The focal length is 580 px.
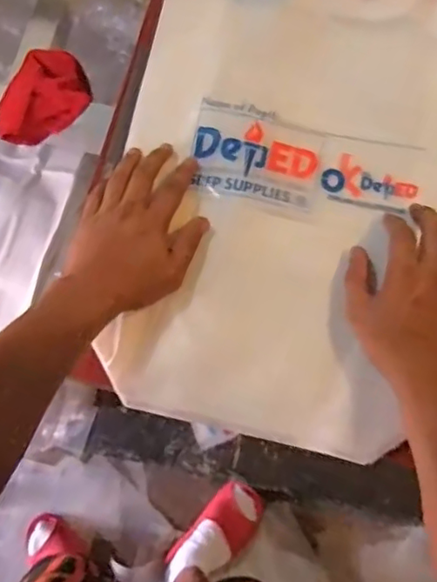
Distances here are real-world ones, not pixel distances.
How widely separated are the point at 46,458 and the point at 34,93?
3.275ft

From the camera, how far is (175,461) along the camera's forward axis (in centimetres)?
135.7

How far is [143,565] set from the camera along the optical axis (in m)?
1.391

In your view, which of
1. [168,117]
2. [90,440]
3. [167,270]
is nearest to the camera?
[167,270]

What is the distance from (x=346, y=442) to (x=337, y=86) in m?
0.349

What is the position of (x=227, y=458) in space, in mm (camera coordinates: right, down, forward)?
(21, 378, 1365)

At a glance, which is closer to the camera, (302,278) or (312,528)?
(302,278)

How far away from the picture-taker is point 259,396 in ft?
1.780

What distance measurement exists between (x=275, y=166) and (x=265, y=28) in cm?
15.8

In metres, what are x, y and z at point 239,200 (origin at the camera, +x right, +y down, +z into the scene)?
(0.021, -0.087, 0.550)

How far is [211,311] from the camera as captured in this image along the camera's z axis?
54.6cm

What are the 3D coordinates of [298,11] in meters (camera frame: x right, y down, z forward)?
(0.085, -0.297, 0.589)

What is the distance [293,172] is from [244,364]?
19.2 centimetres

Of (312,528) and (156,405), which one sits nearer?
(156,405)

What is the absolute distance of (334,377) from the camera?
536 mm

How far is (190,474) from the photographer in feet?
4.495

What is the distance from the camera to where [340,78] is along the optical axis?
0.583m

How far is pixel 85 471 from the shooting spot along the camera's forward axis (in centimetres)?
140.4

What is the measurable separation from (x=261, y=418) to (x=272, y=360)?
0.052 meters

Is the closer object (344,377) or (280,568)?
(344,377)

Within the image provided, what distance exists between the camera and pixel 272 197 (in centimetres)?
55.5

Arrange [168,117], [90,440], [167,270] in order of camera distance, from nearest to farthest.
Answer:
[167,270], [168,117], [90,440]

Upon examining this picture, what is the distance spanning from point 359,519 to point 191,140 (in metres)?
1.105
